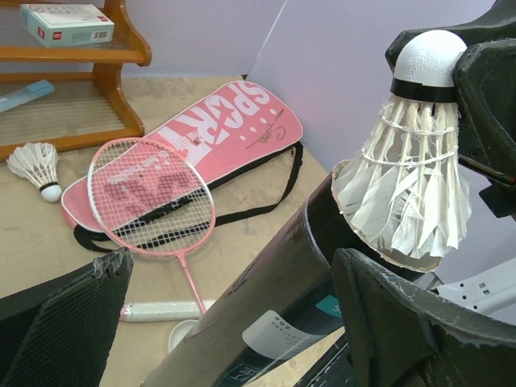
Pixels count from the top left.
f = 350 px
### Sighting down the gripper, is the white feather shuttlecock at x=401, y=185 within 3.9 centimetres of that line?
No

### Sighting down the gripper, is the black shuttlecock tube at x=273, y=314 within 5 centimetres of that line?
No

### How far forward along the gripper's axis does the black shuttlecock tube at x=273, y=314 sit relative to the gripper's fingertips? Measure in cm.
0.6 centimetres

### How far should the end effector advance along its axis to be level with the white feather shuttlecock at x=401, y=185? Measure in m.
0.016 metres

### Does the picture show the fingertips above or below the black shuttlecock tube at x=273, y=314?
Above

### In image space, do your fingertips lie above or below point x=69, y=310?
Above

